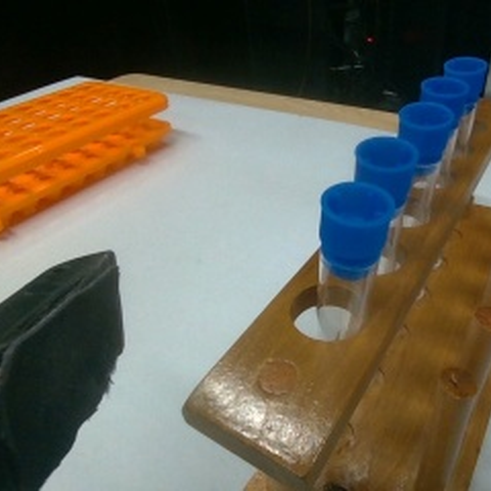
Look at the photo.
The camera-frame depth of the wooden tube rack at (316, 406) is 10.4 cm.
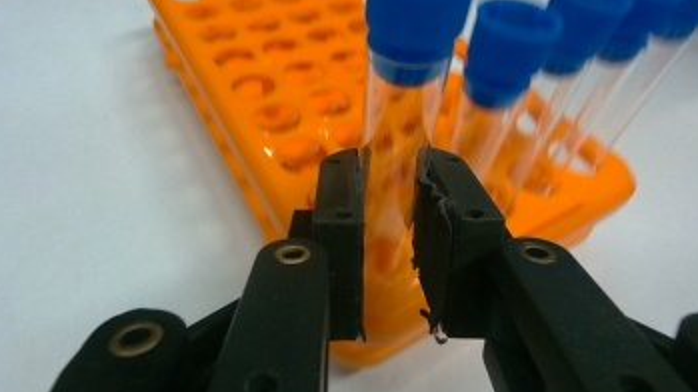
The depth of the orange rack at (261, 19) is 21.6 cm.
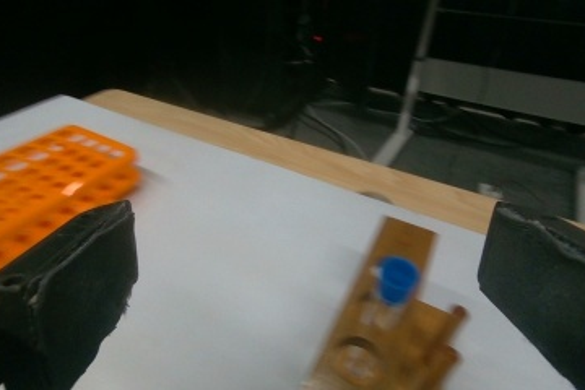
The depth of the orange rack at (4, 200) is 31.2 cm.
